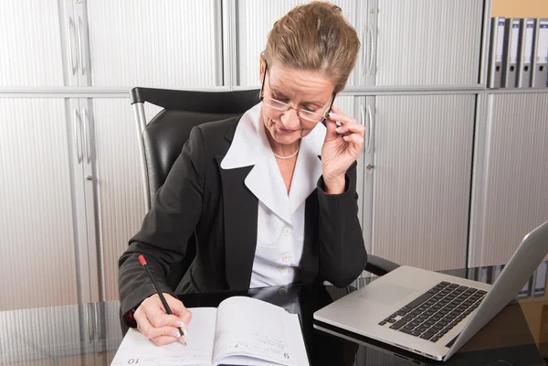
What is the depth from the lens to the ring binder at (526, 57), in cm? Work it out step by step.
Opposite edges: (527, 19), (524, 87)
True size across the view ≈ 34.8 cm
Size in pixels = sqrt((527 - 524)^2 + (87 - 19)^2) = 68 px
Focal length ≈ 520 px
Distance = focal length * true size / size in pixels = 520 * 34.8 / 68 = 266.1 cm
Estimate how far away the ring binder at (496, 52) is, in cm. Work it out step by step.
Opposite edges: (498, 17), (493, 88)
True size across the view ≈ 36.3 cm
Size in pixels = sqrt((498 - 493)^2 + (88 - 17)^2) = 71 px
Distance = focal length * true size / size in pixels = 520 * 36.3 / 71 = 265.9 cm
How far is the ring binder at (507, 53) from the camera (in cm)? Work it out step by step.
Opposite edges: (512, 18), (508, 87)
True size across the view ≈ 35.0 cm
Size in pixels = sqrt((512 - 508)^2 + (87 - 18)^2) = 69 px
Distance = focal length * true size / size in pixels = 520 * 35.0 / 69 = 263.8 cm
